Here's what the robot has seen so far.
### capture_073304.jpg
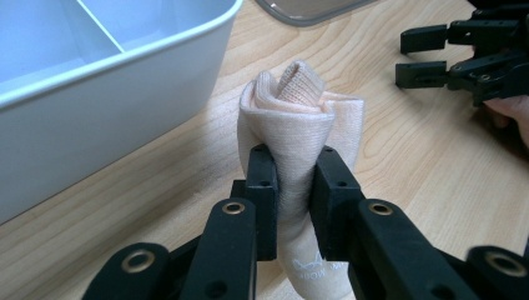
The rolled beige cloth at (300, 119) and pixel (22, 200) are 12.1 cm apart.
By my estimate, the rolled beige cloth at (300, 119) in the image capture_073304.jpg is 8.0 cm from the camera.
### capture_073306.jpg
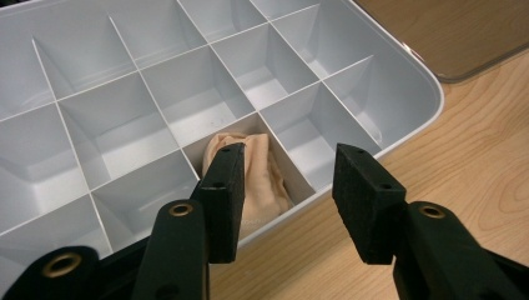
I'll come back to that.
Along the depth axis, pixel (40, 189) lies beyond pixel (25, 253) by 4.5 cm.
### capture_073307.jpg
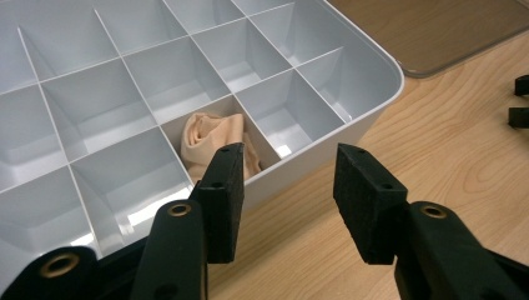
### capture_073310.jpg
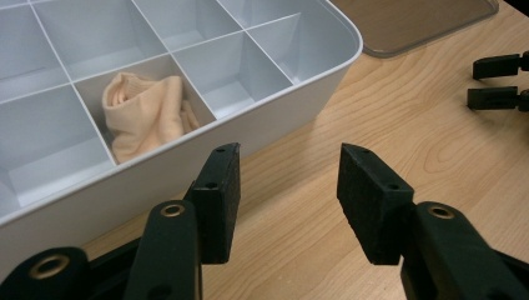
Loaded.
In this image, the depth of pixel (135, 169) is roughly 12.4 cm.
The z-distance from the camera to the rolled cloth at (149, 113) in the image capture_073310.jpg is 17.1 cm.
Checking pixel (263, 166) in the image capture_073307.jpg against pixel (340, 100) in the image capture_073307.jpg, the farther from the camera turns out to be pixel (340, 100) in the image capture_073307.jpg.
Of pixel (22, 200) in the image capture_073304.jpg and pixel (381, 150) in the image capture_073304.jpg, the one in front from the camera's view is pixel (22, 200) in the image capture_073304.jpg.
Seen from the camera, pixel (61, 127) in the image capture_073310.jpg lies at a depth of 17.6 cm.
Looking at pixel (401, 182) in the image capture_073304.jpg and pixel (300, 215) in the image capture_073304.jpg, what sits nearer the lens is pixel (300, 215) in the image capture_073304.jpg.
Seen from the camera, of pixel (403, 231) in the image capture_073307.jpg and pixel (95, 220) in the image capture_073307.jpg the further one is pixel (95, 220) in the image capture_073307.jpg.
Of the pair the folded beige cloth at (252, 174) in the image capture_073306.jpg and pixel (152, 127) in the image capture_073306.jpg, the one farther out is pixel (152, 127) in the image capture_073306.jpg.
